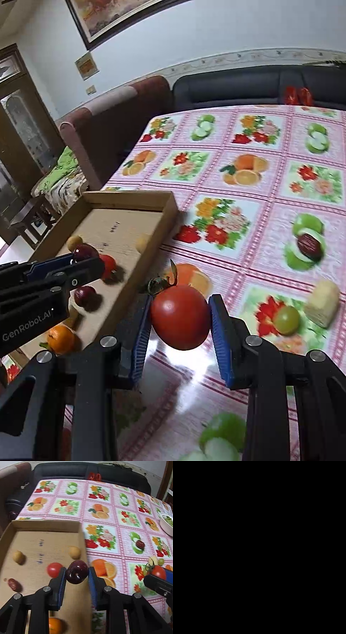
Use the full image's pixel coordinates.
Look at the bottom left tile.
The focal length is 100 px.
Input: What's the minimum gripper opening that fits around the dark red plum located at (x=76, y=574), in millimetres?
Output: 30
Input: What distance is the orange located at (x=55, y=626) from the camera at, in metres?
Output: 0.111
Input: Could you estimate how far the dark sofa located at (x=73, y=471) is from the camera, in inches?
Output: 43.7
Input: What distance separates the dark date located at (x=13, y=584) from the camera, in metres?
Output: 0.155
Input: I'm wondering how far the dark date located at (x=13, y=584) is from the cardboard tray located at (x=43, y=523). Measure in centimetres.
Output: 17.0
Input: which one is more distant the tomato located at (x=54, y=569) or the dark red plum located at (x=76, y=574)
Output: tomato
